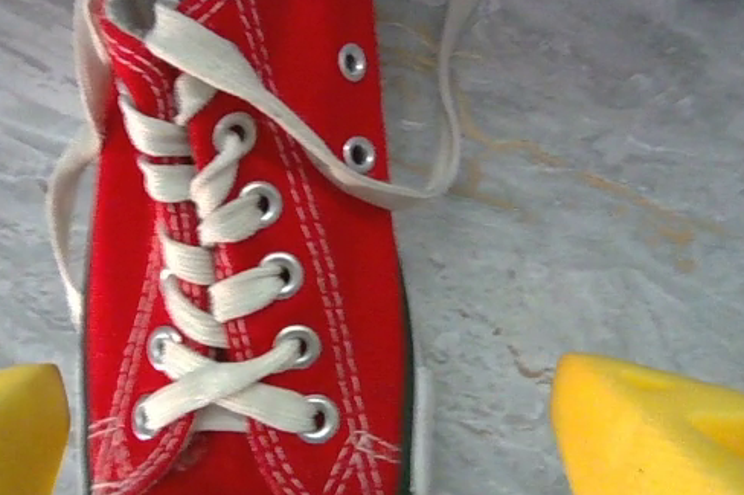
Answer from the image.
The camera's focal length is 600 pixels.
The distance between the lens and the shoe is 0.128 m.
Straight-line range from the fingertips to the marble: 0.098 m.
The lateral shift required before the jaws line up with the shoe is 0.010 m to the left.
